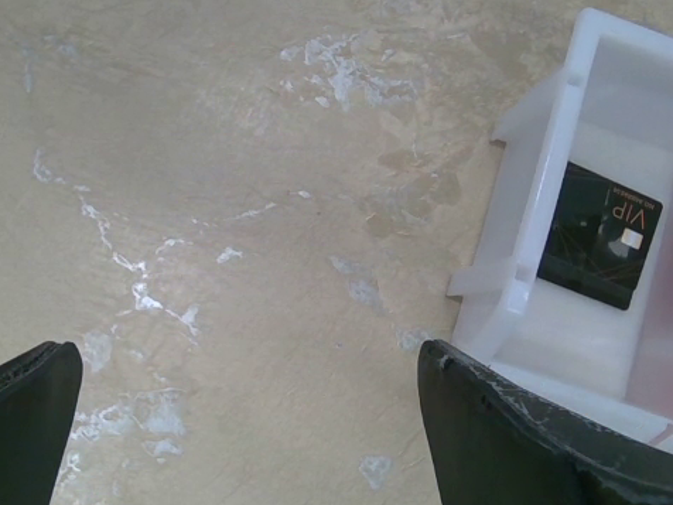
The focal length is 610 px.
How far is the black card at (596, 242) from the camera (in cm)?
34.2
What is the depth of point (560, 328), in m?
0.33
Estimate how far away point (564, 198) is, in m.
0.33
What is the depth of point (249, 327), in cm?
31.5
